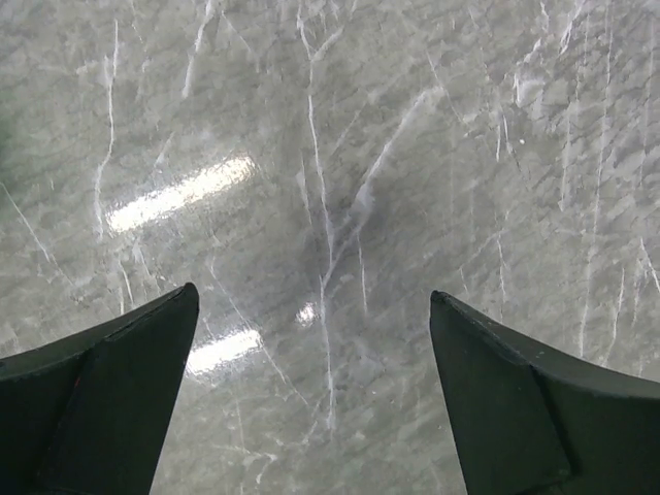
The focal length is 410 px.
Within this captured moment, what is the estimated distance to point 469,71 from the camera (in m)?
0.273

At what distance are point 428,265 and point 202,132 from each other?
0.176m

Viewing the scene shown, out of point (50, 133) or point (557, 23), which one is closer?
point (50, 133)

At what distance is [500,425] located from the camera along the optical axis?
0.088 m

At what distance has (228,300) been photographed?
0.884ft

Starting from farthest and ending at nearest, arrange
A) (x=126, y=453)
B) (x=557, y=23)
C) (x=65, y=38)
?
(x=557, y=23)
(x=65, y=38)
(x=126, y=453)

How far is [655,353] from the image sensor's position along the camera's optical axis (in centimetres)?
32.2

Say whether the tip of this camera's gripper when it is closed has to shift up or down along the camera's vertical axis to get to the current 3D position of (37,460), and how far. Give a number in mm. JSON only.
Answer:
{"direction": "down", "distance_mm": 20}

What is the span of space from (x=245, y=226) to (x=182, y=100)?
3.44 inches

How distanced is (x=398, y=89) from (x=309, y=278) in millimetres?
140

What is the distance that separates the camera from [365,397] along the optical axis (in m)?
0.292

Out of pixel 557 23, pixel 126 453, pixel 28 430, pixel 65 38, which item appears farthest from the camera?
pixel 557 23

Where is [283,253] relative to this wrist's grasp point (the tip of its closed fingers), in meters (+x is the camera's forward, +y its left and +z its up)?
(0.121, 0.024, 0.016)

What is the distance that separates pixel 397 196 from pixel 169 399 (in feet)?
0.648

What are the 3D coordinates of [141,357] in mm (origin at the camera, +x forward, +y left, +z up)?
(106, 49, -28)

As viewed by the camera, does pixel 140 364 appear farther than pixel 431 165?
No

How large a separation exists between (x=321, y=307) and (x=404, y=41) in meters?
0.186

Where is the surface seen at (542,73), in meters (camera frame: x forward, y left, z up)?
(0.280, -0.150, 0.124)

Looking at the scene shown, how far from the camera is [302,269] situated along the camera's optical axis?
27.4 centimetres

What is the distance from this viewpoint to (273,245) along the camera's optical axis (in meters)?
0.269

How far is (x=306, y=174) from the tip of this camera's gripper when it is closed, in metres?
0.135

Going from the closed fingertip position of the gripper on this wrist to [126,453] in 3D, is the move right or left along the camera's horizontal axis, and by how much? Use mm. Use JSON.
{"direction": "left", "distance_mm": 44}

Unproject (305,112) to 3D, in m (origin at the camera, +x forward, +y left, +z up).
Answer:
(0.261, 0.015, 0.089)

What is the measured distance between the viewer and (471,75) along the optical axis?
27.3 cm

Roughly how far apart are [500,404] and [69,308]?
0.867ft

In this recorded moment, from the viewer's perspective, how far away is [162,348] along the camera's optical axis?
119 millimetres

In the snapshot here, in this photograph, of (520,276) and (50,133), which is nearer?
(50,133)
